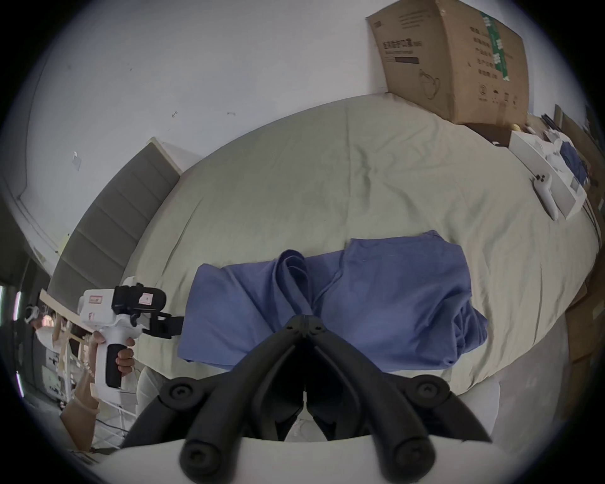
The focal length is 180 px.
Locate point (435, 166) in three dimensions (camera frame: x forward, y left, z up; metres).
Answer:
(0.283, -0.275, 0.156)

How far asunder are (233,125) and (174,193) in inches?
20.86

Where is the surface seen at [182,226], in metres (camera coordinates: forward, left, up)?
(0.506, 0.396, 0.052)

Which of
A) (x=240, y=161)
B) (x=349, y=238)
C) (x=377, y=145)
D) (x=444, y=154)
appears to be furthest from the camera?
(x=240, y=161)

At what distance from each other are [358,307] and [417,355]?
9.3 centimetres

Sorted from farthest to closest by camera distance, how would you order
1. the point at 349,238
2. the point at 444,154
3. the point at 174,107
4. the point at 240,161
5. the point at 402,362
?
the point at 174,107 > the point at 240,161 > the point at 444,154 > the point at 349,238 > the point at 402,362

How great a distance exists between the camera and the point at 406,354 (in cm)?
15.1

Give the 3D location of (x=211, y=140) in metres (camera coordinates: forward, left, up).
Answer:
(0.952, 0.591, 0.662)

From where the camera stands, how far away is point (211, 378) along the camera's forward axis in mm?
52

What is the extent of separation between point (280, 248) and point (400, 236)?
0.189 metres

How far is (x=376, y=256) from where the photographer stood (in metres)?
0.223

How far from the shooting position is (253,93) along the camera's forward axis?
746 millimetres

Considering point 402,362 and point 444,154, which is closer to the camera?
point 402,362

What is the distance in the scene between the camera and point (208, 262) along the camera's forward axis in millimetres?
346

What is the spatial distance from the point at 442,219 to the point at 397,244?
95 millimetres

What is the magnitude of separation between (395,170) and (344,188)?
0.115 m

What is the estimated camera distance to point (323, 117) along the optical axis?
63.9cm

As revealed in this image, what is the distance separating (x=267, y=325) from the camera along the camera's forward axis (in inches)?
7.94

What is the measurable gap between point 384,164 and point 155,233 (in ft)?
2.799

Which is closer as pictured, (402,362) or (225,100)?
(402,362)

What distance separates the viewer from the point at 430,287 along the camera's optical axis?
0.174 metres

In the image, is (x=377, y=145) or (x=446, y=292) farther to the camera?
(x=377, y=145)

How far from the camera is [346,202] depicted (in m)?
0.306
